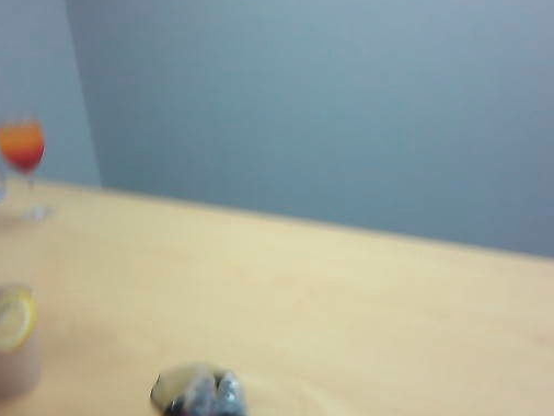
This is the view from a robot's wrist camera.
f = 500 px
From the camera, how far is the surface at column 261, row 130? Give it in feet. A rough figure will do. Return JSON.
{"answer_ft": 6}
What depth does the camera see the surface at column 185, row 170 at? Give it in feet. A rough figure will do. Return JSON.
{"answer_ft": 7}
Range to the surface at column 447, row 297? Give it in feet. A rough figure will do. Return JSON.
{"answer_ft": 2}
Not the pixel distance, the real one: how far is the surface at column 496, row 223 from the surface at column 102, row 55? Give it in feet. A rough figure will do. Return JSON.
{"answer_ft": 6}
If you stretched a string from the surface at column 310, row 405 straight to the surface at column 261, row 130, how long would it be? Give it in feet. A rough figure will do. Return JSON.
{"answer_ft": 5}
Which of the surface at column 382, row 94 or the surface at column 102, row 55 is the shorter distance from the camera? Return JSON.
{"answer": "surface at column 382, row 94"}
10 ft: is the surface at column 496, row 223 farther than that from the camera? Return JSON.
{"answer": false}
I need to know: is the surface at column 310, row 405 over 0.8 ft from the camera? Return JSON.
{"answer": true}
